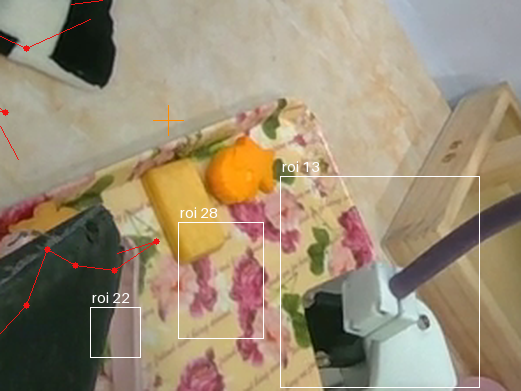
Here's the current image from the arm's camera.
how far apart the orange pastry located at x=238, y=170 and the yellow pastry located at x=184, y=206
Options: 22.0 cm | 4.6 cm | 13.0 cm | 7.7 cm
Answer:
4.6 cm
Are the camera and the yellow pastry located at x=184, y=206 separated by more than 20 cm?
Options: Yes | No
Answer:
Yes
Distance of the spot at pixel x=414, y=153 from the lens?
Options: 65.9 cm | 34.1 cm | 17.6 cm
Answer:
65.9 cm
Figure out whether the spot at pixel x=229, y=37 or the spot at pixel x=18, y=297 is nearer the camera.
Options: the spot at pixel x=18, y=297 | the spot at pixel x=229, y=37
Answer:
the spot at pixel x=18, y=297
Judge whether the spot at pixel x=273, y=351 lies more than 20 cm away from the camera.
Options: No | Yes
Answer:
Yes
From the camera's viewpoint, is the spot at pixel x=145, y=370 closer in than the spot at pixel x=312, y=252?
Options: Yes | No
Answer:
Yes
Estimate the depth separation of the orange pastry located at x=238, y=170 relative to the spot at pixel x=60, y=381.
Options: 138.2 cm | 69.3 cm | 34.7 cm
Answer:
34.7 cm
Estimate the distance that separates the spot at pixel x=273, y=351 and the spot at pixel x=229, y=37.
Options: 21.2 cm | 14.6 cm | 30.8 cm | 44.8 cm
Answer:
21.2 cm
